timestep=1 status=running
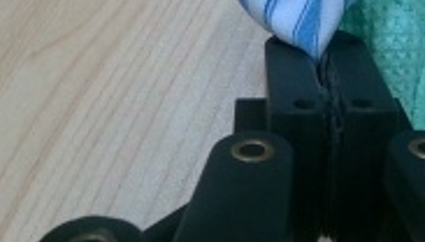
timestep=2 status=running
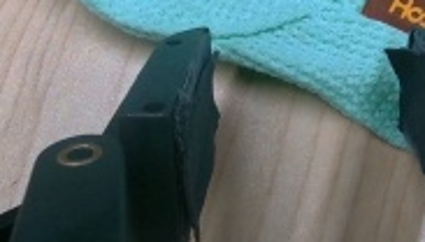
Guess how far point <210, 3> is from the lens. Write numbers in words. One hundred seven millimetres.
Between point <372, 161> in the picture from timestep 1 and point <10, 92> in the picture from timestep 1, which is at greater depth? Point <10, 92> in the picture from timestep 1.
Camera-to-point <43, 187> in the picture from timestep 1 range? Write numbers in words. One hundred thirty-four millimetres.
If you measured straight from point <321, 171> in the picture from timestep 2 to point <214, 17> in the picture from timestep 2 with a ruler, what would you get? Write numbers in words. Thirty-nine millimetres.
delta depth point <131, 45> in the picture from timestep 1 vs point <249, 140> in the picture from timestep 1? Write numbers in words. Sixty-four millimetres.
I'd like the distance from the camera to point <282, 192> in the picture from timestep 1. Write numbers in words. Sixty-four millimetres.
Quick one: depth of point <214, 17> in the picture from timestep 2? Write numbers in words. One hundred five millimetres.
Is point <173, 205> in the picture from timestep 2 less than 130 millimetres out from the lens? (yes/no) Yes.
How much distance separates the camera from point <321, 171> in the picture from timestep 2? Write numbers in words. One hundred four millimetres.
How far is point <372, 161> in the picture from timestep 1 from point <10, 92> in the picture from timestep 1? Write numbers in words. One hundred eight millimetres.
